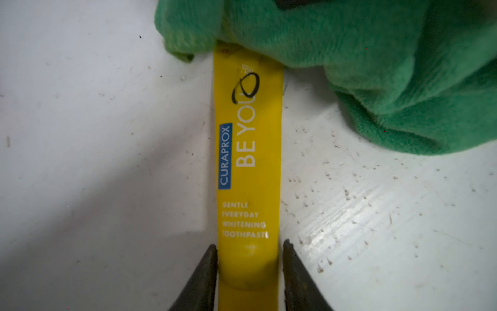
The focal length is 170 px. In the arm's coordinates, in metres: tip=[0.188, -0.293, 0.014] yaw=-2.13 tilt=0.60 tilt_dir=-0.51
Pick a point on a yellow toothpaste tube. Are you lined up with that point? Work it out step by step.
Yellow toothpaste tube: pixel (247, 73)
Spot straight below the gripper: (247, 251)
Error right in the picture ≈ 0.000 m
Error up in the picture ≈ 0.090 m
Picture right, in the arm's axes = (cos(yaw), sin(yaw)) = (cos(-2.13), sin(-2.13)) = (-0.531, -0.848)
Picture up, in the arm's axes = (-sin(yaw), cos(yaw)) = (0.848, -0.531)
Move = error right * picture right + error up * picture up = 0.000 * (-0.531, -0.848) + 0.090 * (0.848, -0.531) = (0.076, -0.048) m
New position = tip + move = (0.188, -0.293) + (0.076, -0.048) = (0.264, -0.341) m
Length of the move = sqrt(0.076^2 + (-0.048)^2) = 0.090 m
Lined up (within 0.02 m)? 0.090 >= 0.02, so no
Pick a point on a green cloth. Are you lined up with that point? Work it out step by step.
Green cloth: pixel (406, 55)
Spot straight below the gripper: (247, 251)
Error right in the picture ≈ 0.053 m
Error up in the picture ≈ 0.074 m
Picture right, in the arm's axes = (cos(yaw), sin(yaw)) = (cos(-2.13), sin(-2.13)) = (-0.531, -0.848)
Picture up, in the arm's axes = (-sin(yaw), cos(yaw)) = (0.848, -0.531)
Move = error right * picture right + error up * picture up = 0.053 * (-0.531, -0.848) + 0.074 * (0.848, -0.531) = (0.035, -0.084) m
New position = tip + move = (0.188, -0.293) + (0.035, -0.084) = (0.223, -0.377) m
Length of the move = sqrt(0.035^2 + (-0.084)^2) = 0.091 m
Lined up (within 0.02 m)? 0.091 >= 0.02, so no
